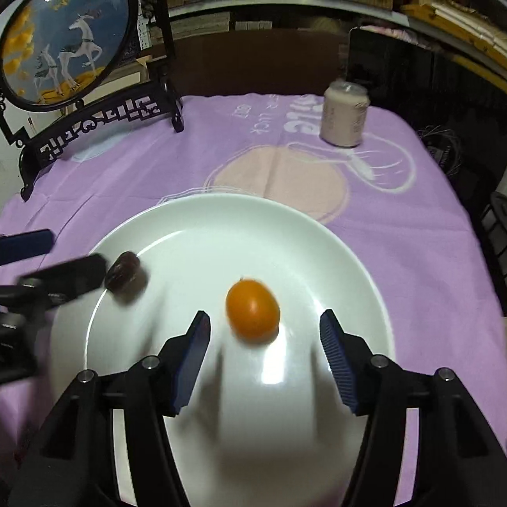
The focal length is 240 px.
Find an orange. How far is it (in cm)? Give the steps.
Position in the image: (252, 311)
Endpoints: (226, 313), (280, 310)
Apparent size = √((280 - 226)² + (313 - 310)²) = 54 px
Actual size ≈ 3.4 cm
Distance = focal length · actual size / apparent size = 240 · 3.4 / 54 = 15.1 cm
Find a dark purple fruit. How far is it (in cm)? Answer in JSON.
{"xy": [126, 277], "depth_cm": 16.5}
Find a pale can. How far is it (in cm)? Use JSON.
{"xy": [344, 117], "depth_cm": 27.4}
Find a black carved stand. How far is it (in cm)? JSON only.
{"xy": [86, 121], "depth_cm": 31.6}
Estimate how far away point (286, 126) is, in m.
0.349
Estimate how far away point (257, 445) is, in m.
0.120
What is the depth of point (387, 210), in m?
0.232
